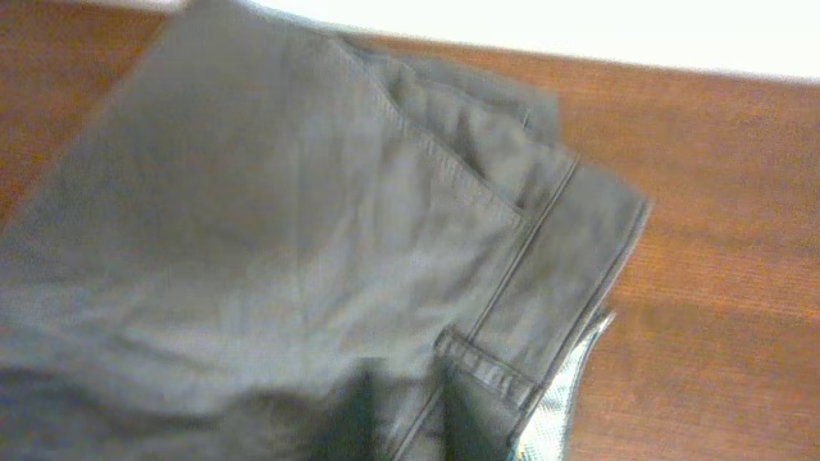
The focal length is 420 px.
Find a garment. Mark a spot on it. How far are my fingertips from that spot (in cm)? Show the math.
Where the fingertips would meet: at (407, 378), depth ≈ 9.5 cm
Garment: at (317, 206), depth ≈ 22.8 cm
Forward = object depth - fingertip depth = 22.8 - 9.5 = 13.3 cm
Right of the fingertips ≈ -5.1 cm
Down from the fingertips ≈ -4.7 cm
Total distance = √(forward² + right² + down²) = √(13.3² + (-5.1)² + (-4.7)²) = 15.0 cm
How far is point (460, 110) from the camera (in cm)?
24.2
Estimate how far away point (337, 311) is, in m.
0.212
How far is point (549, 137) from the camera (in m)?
0.241
